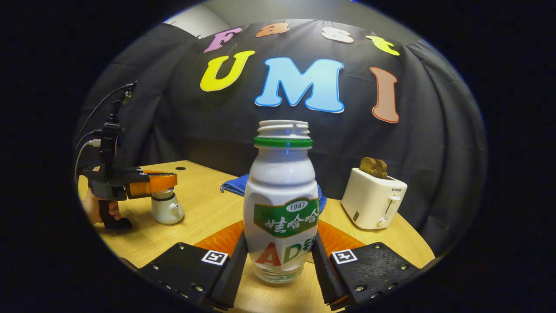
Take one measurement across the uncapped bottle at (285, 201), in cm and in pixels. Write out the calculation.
Actual size ≈ 5.0 cm
Endpoints: (244, 201), (319, 201)
Apparent size = 319 - 244 = 75 px
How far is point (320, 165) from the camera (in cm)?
50.7
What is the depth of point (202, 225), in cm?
24.4
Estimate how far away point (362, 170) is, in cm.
39.7
